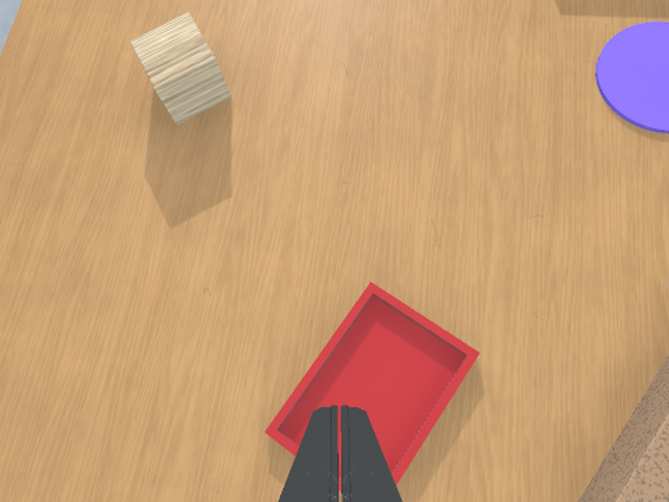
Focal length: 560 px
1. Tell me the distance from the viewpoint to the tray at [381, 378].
Approximately 361 mm.
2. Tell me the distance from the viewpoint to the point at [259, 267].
Approximately 395 mm.
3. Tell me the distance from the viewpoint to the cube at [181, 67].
Approximately 397 mm.
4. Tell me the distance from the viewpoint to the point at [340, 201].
Approximately 407 mm.
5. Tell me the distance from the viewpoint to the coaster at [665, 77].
Approximately 416 mm.
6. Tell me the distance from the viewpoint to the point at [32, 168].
Approximately 436 mm.
